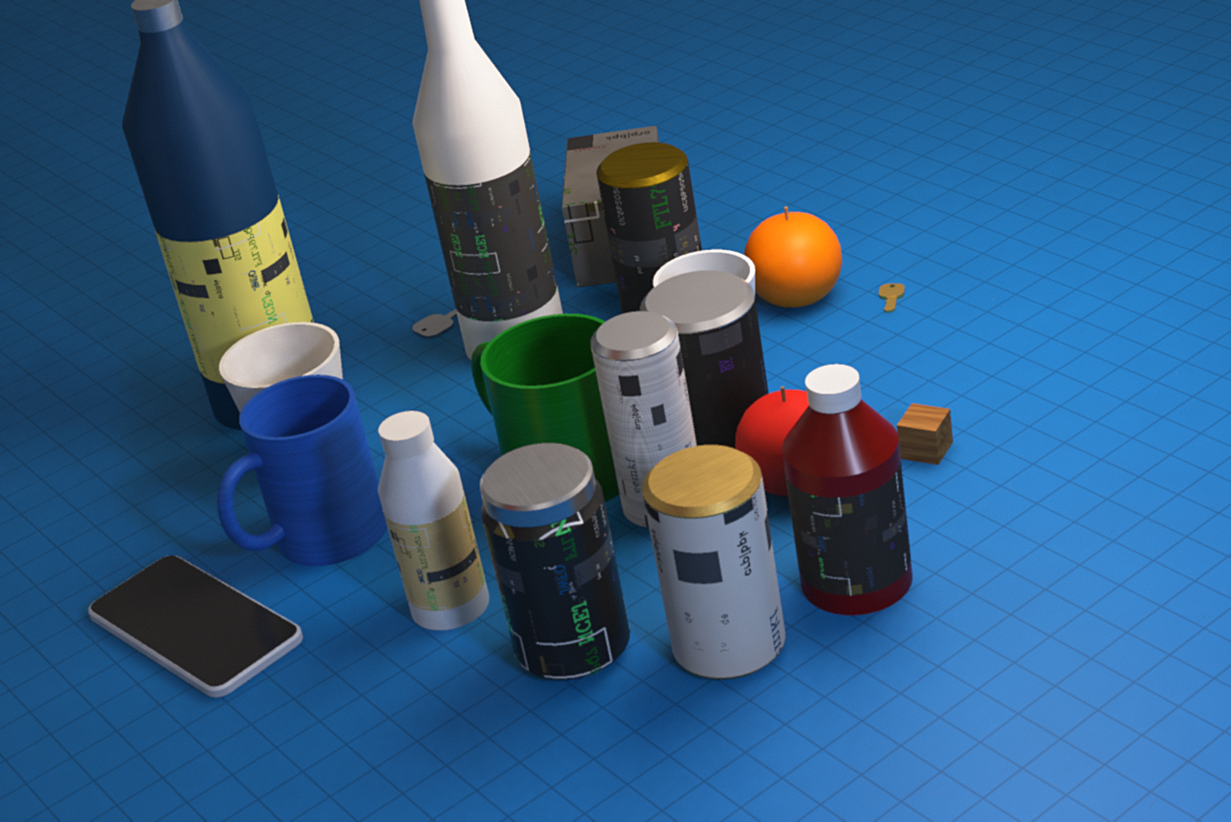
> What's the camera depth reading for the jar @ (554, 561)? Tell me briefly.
I'd estimate 1.14 meters.
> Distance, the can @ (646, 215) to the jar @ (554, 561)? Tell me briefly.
roughly 0.39 meters
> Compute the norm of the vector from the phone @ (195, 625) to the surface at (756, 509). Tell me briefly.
My estimate is 0.38 meters.
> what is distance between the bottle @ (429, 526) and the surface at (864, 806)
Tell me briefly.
It comes to 0.31 meters.
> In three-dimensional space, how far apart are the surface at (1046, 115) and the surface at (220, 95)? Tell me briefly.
~0.70 meters
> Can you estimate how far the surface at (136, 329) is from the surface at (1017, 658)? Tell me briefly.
The distance is about 0.80 meters.
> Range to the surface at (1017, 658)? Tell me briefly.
It's roughly 1.15 meters from the lens.
